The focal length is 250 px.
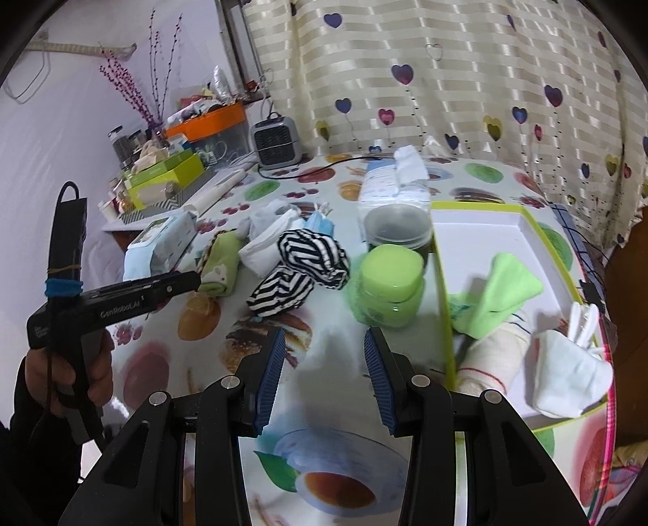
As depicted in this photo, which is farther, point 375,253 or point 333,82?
point 333,82

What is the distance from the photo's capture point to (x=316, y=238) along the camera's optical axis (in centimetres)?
24.8

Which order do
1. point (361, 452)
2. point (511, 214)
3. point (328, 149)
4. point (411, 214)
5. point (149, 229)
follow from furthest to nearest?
point (328, 149), point (149, 229), point (511, 214), point (411, 214), point (361, 452)

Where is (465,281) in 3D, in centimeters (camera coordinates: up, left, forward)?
(-1.0, -15.2, 23.4)

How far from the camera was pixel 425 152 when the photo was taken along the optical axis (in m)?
0.628

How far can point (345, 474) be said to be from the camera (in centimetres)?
13.2

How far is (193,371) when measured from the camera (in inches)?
8.58

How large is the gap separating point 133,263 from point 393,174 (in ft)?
1.340

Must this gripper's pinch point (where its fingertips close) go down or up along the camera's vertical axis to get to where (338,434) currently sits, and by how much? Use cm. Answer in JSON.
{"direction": "down", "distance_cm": 8.6}

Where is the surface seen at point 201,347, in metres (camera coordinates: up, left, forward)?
(-0.083, 0.131, 0.239)

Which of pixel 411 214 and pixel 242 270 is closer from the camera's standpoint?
pixel 411 214

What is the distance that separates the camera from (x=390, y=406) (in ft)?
0.233

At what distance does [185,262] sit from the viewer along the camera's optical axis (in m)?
0.372

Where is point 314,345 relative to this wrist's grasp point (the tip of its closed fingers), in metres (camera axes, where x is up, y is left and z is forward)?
(-0.031, 0.009, 0.092)

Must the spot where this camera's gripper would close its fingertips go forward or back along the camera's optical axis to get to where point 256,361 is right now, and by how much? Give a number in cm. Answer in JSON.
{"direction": "back", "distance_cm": 3.8}

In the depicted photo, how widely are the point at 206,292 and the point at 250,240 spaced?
0.312 feet

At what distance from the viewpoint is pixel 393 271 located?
18.6cm

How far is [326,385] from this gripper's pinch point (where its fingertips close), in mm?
84

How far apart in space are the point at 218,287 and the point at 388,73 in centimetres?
67.8

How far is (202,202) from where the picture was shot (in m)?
0.483

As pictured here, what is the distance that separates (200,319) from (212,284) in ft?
0.151

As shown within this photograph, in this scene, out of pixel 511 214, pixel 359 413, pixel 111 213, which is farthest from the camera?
pixel 111 213

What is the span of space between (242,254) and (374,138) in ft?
1.799

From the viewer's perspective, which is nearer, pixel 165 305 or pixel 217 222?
pixel 165 305

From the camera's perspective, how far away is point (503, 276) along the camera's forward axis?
13.9 centimetres

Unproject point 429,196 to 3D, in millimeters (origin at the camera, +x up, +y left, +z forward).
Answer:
(84, -120, 252)

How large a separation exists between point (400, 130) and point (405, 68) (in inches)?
7.71
